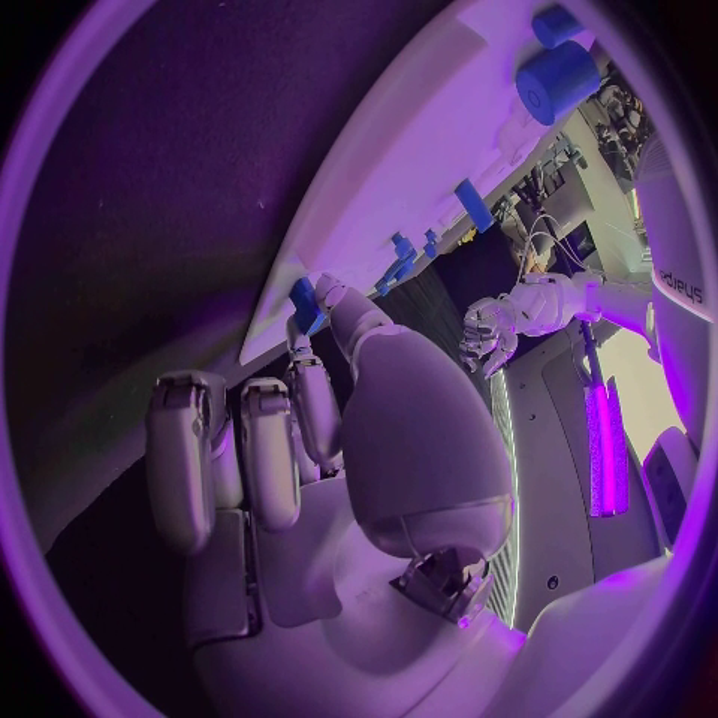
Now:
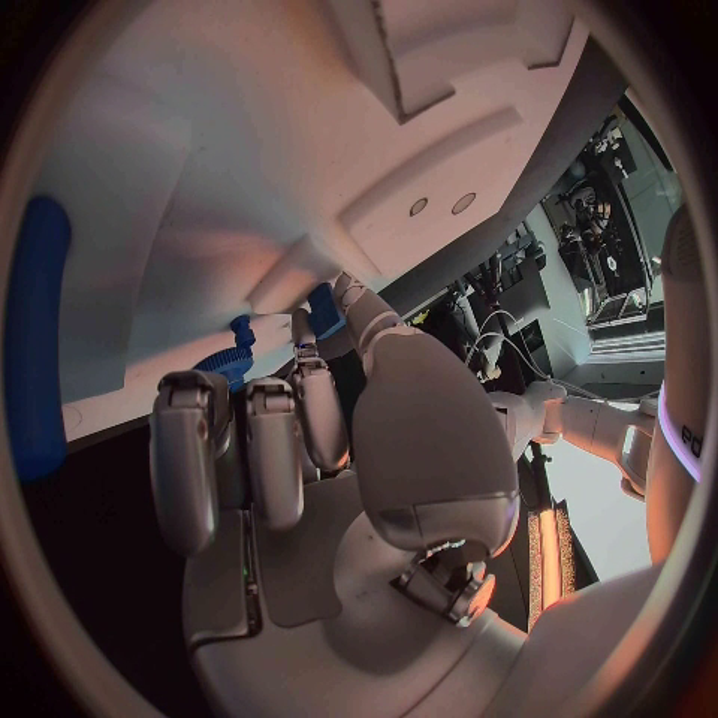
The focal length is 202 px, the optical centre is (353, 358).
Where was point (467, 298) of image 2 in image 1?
[514, 207]
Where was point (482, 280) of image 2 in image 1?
[526, 189]
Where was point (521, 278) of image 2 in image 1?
[563, 182]
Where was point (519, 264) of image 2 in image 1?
[560, 167]
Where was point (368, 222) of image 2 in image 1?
[486, 181]
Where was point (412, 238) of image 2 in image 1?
[494, 181]
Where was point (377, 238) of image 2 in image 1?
[485, 186]
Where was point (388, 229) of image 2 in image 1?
[489, 181]
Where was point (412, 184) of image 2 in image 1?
[501, 166]
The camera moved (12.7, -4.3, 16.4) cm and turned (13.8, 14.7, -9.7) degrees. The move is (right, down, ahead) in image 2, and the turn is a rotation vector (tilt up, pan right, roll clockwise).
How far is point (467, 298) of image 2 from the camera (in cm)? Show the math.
Match in image 1: (514, 207)
Lens distortion: too large to triangulate
Depth ≈ 125.7 cm
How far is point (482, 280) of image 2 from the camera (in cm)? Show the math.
Match in image 1: (526, 189)
Lens distortion: too large to triangulate
Depth ≈ 68.4 cm
